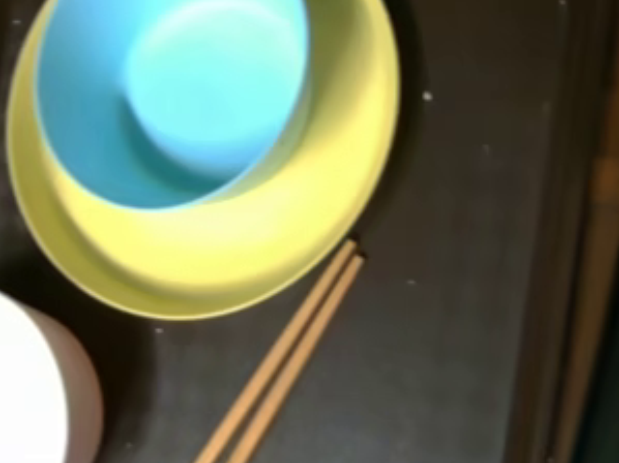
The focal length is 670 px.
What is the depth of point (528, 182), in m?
0.265
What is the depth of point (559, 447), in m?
0.257
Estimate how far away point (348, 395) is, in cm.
28.4
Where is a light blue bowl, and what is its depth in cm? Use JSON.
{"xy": [172, 58], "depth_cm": 31.1}
